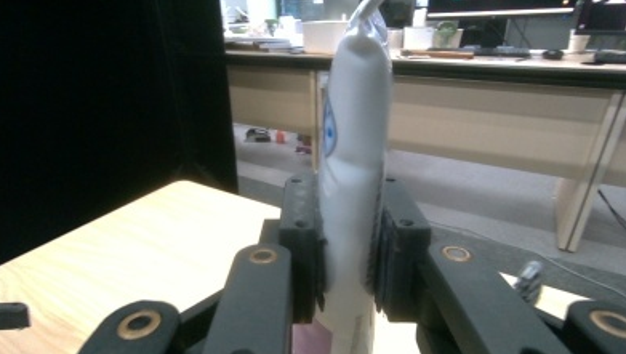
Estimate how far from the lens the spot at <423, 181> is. 2.09 m
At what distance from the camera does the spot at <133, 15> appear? 1.31 m
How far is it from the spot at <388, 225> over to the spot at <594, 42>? 1.90 m
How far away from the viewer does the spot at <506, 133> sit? 1.43 m
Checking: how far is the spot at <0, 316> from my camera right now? 0.30 m
